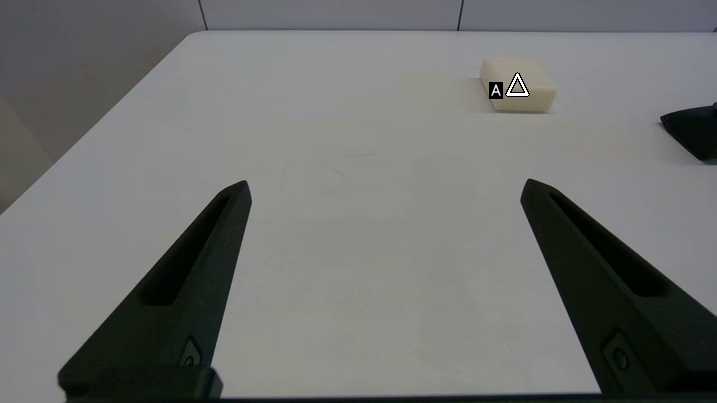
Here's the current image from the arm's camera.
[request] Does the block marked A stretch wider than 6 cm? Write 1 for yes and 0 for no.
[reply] 1
